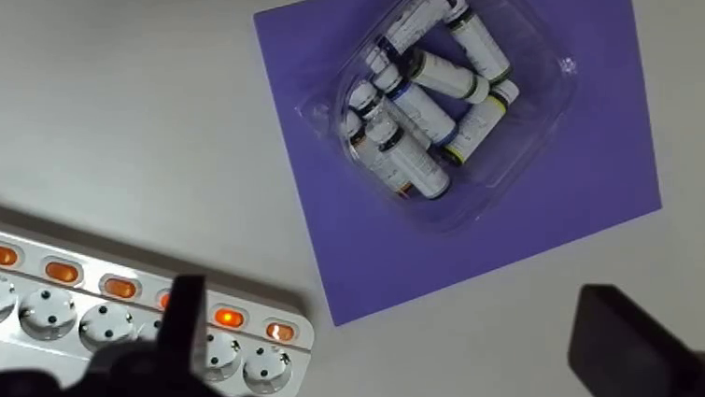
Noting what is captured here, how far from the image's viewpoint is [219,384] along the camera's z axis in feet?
1.654

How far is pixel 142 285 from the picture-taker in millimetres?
481

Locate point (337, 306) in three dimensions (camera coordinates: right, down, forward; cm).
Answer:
(-1.3, 9.1, 57.2)

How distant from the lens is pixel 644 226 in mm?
677

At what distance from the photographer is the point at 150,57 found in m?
0.488

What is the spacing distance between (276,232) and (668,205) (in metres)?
0.379

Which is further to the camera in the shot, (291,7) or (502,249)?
(502,249)

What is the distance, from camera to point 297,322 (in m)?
0.524

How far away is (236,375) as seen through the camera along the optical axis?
0.510 metres

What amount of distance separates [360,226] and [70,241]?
0.756 ft

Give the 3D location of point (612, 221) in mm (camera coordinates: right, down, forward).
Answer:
(234, 22, 662)

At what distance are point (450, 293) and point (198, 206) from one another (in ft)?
0.774

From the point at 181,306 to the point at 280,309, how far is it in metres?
0.390

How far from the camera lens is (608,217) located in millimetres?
659

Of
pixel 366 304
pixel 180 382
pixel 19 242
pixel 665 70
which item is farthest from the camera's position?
pixel 665 70

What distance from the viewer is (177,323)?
0.423 ft

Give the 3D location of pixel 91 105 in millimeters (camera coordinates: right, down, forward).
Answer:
(-187, -68, 476)

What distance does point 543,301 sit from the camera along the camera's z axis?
64.8 centimetres

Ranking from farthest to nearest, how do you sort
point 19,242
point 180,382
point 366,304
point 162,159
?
point 366,304
point 162,159
point 19,242
point 180,382

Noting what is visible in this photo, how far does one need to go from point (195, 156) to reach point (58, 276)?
0.134m

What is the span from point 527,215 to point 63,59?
1.331 feet

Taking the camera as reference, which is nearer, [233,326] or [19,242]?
[19,242]

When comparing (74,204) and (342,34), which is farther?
(342,34)
